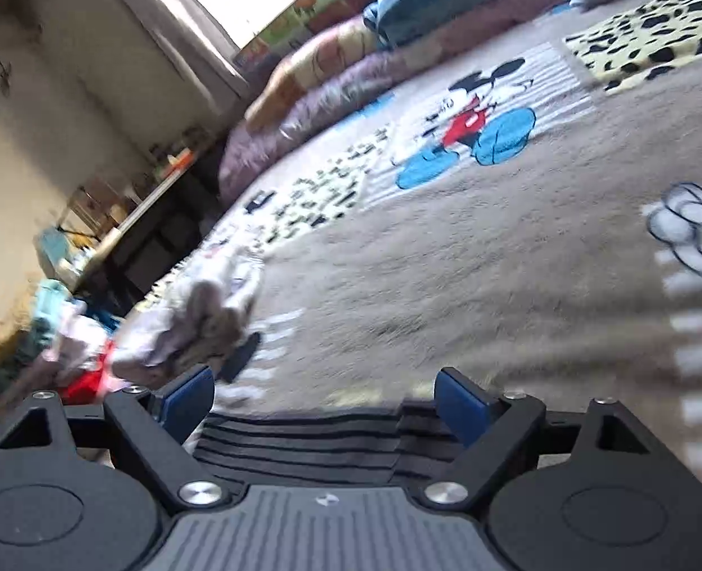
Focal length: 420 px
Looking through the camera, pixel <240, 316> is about 0.441 meters away.
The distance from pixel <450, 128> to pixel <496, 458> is 0.499 meters.
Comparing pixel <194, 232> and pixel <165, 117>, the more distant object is pixel <194, 232>.
